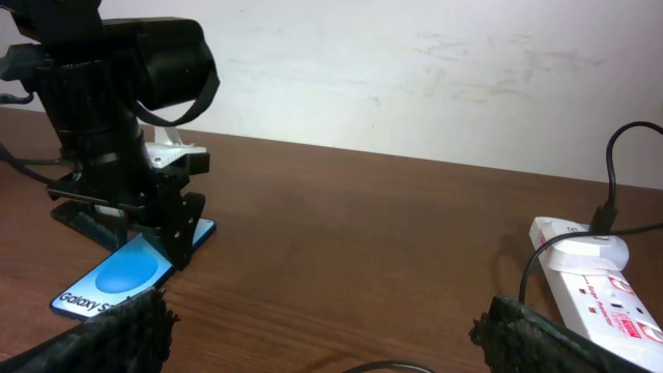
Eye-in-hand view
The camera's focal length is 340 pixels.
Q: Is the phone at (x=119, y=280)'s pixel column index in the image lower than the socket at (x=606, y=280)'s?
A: Yes
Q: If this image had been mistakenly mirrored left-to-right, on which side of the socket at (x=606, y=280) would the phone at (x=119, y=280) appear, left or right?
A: Right
